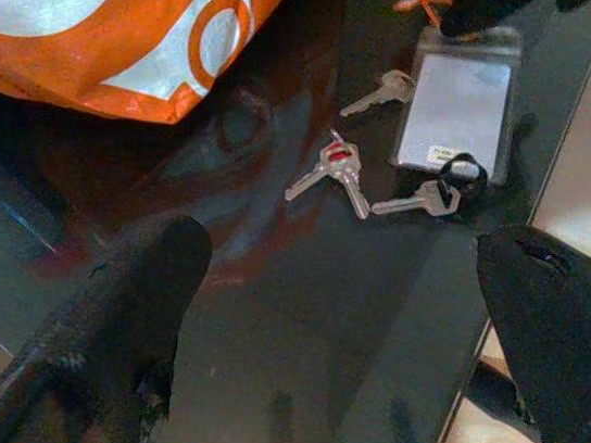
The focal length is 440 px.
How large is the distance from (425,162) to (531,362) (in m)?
0.171

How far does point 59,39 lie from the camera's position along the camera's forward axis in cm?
21.1

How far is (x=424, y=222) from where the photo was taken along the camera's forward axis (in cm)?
22.9

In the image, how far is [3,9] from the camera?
0.195 metres

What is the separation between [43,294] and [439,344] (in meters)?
0.193

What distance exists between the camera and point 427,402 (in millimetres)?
192

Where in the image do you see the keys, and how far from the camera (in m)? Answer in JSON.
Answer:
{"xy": [330, 169], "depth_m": 0.243}

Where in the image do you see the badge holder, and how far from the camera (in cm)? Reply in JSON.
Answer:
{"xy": [460, 110], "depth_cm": 25.1}

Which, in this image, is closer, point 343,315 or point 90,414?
point 90,414

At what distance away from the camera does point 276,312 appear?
213mm

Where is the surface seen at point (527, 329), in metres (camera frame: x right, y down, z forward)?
(0.043, 0.020, 0.081)

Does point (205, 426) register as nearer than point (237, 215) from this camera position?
Yes

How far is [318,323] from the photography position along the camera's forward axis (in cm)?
21.0

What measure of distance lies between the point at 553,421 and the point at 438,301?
0.141 metres

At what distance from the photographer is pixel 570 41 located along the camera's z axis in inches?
11.11

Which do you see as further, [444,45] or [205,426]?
[444,45]

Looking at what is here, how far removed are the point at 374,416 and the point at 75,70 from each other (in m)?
0.221

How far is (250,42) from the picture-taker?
12.08 inches

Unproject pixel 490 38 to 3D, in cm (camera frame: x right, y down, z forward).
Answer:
(12.7, -12.0, 28.3)
